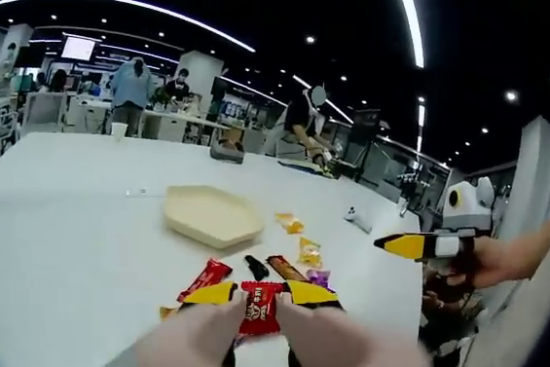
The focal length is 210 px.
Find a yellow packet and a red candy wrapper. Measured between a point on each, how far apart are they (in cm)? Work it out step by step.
Yellow packet: pixel (293, 227), depth ≈ 47.5 cm
Red candy wrapper: pixel (215, 271), depth ≈ 26.1 cm
Gap across the image ≈ 14.7 cm
Depth gap = 47.5 - 26.1 = 21.4 cm
Total distance = sqrt(gap across the image^2 + depth gap^2) = sqrt(14.7^2 + 21.4^2) = 26.0 cm
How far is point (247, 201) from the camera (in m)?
0.48
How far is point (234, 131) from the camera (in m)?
4.64
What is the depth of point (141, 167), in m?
0.55
